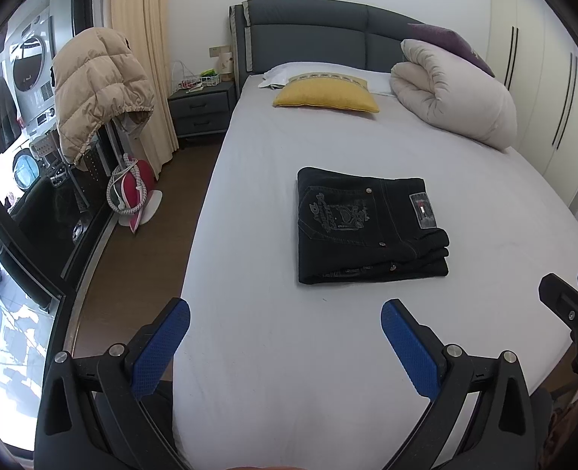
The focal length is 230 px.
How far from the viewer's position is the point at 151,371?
6.2cm

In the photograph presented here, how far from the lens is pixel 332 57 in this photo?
1291 mm

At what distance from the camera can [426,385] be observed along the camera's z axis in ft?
0.189

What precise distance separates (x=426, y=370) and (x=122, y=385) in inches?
3.81

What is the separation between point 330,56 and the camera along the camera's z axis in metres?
1.286

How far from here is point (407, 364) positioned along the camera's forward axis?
0.246 ft

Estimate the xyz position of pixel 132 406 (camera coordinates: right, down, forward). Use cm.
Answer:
(-4.0, 4.3, 3.6)

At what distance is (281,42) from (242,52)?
290mm

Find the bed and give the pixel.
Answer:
(330,360)

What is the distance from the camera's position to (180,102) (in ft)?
4.442

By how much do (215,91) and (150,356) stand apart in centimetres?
168.6

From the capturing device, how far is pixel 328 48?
1244 millimetres

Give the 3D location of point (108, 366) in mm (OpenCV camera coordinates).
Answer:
(-57, 41, 48)

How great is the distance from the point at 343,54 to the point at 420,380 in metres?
1.845

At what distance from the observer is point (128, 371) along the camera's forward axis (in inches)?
2.01
